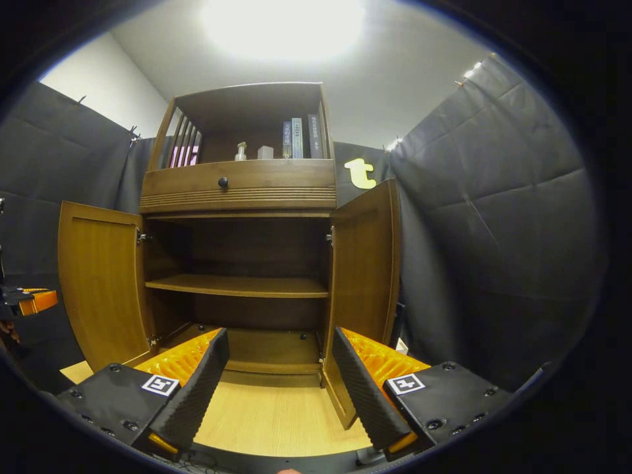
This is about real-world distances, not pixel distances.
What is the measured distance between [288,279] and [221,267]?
31.0 cm

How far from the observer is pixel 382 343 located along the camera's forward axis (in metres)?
0.229

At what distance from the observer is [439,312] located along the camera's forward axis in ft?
2.720

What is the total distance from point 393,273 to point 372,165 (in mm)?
1383

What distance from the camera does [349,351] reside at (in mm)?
108

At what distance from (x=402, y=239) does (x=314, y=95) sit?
0.990 m

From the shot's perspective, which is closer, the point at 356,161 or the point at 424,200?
the point at 424,200

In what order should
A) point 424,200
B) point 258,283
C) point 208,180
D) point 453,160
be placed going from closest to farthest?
point 208,180, point 258,283, point 453,160, point 424,200

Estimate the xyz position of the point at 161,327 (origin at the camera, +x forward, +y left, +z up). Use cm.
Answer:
(50.2, 50.1, -34.6)

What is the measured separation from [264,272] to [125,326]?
57.7 centimetres

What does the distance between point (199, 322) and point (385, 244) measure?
90.9 centimetres

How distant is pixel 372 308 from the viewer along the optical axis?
28.3 centimetres

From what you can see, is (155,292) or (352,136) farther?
(352,136)

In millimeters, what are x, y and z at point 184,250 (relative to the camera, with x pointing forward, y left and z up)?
(707, 510, -57)

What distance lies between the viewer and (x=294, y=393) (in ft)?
1.525

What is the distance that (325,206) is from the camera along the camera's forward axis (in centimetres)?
50.9

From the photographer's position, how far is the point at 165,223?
57.6 cm

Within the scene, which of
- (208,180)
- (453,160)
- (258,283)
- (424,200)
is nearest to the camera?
(208,180)

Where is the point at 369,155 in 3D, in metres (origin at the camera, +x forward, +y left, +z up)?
(1.450, -0.419, 0.681)

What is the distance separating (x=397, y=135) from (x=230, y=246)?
151.2cm

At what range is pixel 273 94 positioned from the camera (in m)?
0.633

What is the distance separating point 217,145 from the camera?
844 millimetres

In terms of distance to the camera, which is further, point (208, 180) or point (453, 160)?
point (453, 160)
